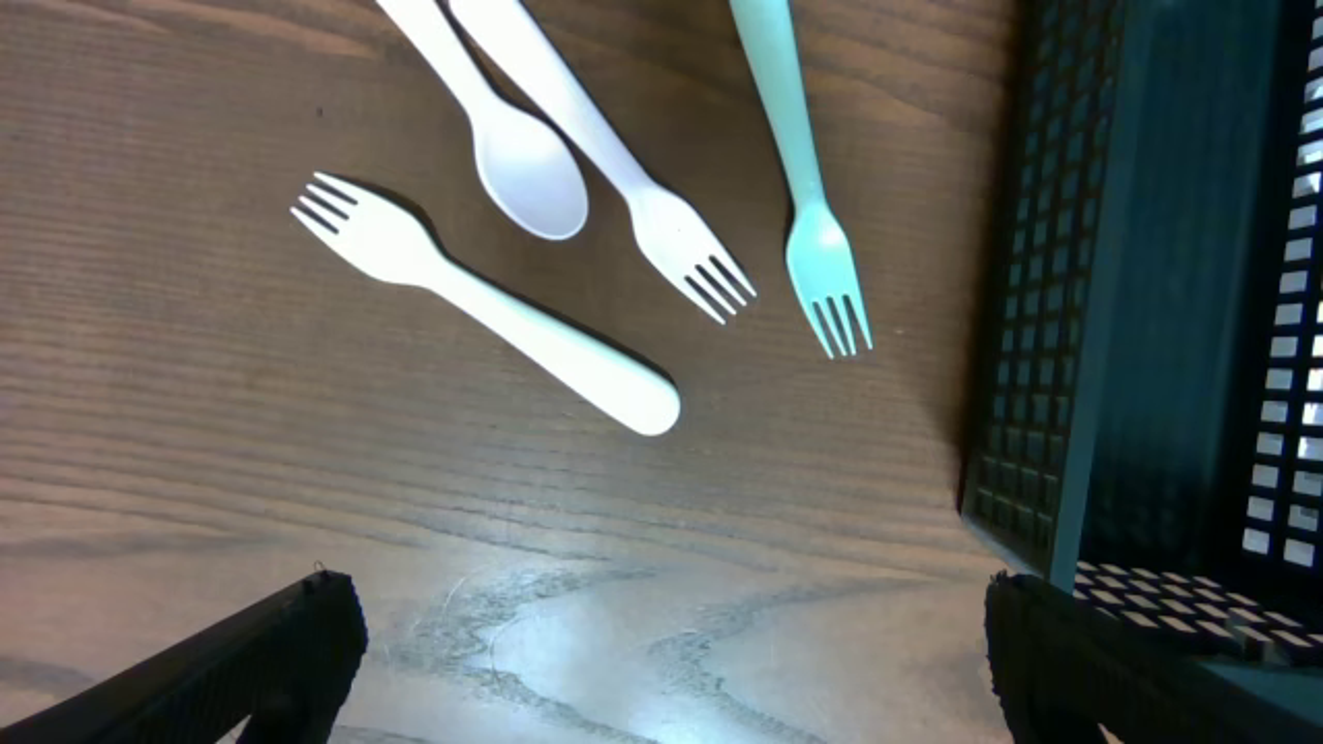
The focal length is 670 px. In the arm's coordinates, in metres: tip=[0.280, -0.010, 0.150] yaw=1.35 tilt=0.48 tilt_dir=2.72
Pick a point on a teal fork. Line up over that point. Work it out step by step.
Teal fork: pixel (819, 259)
Spot straight below the gripper: (618, 469)
Error right in the image ≈ 0.075 m
Error up in the image ≈ 0.080 m
Image right, in the arm's axes = (cos(yaw), sin(yaw)) = (cos(1.35), sin(1.35)) = (0.219, 0.976)
Image up, in the arm's axes = (-sin(yaw), cos(yaw)) = (-0.976, 0.219)
Move = error right · image right + error up · image up = 0.075 · (0.219, 0.976) + 0.080 · (-0.976, 0.219) = (-0.062, 0.091) m
New position = tip + move = (0.280, -0.010) + (-0.062, 0.091) = (0.218, 0.081) m
Distance to move = √((-0.062)² + 0.091²) = 0.110 m
Already lined up (within 0.02 m)? 0.110 ≥ 0.02, so no
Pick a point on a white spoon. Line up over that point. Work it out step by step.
White spoon: pixel (530, 174)
Spot straight below the gripper: (618, 469)
Error right in the image ≈ -0.035 m
Error up in the image ≈ 0.109 m
Image right, in the arm's axes = (cos(yaw), sin(yaw)) = (cos(1.35), sin(1.35)) = (0.219, 0.976)
Image up, in the arm's axes = (-sin(yaw), cos(yaw)) = (-0.976, 0.219)
Move = error right · image right + error up · image up = -0.035 · (0.219, 0.976) + 0.109 · (-0.976, 0.219) = (-0.114, -0.010) m
New position = tip + move = (0.280, -0.010) + (-0.114, -0.010) = (0.166, -0.020) m
Distance to move = √((-0.114)² + (-0.010)²) = 0.114 m
Already lined up (within 0.02 m)? 0.114 ≥ 0.02, so no
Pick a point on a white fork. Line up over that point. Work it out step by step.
White fork: pixel (360, 224)
Spot straight below the gripper: (618, 469)
Error right in the image ≈ -0.096 m
Error up in the image ≈ 0.089 m
Image right, in the arm's axes = (cos(yaw), sin(yaw)) = (cos(1.35), sin(1.35)) = (0.219, 0.976)
Image up, in the arm's axes = (-sin(yaw), cos(yaw)) = (-0.976, 0.219)
Move = error right · image right + error up · image up = -0.096 · (0.219, 0.976) + 0.089 · (-0.976, 0.219) = (-0.108, -0.074) m
New position = tip + move = (0.280, -0.010) + (-0.108, -0.074) = (0.172, -0.084) m
Distance to move = √((-0.108)² + (-0.074)²) = 0.131 m
Already lined up (within 0.02 m)? 0.131 ≥ 0.02, so no
